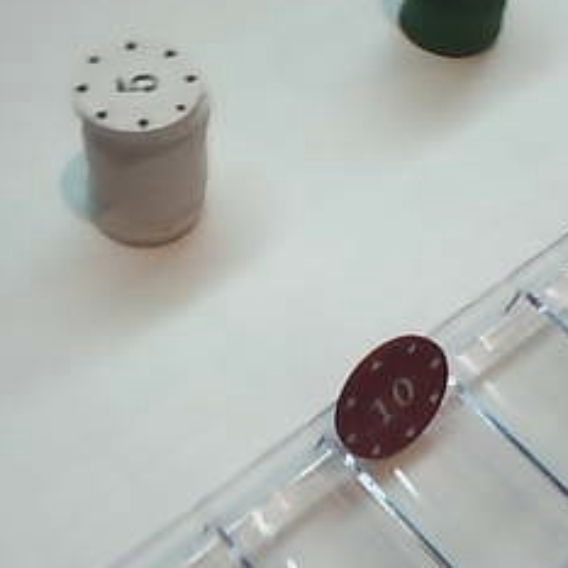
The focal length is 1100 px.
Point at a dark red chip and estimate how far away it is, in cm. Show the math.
Position in the image: (396, 396)
Opposite edges: (343, 445), (439, 348)
Apparent size = √((439 − 343)² + (445 − 348)²) = 136 px
Physical size ≈ 3.8 cm
Depth = focal length × physical size ÷ apparent size = 1100 × 3.8 ÷ 136 = 30.7 cm
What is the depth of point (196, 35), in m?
0.420
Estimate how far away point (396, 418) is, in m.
0.312
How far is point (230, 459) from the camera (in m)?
0.318
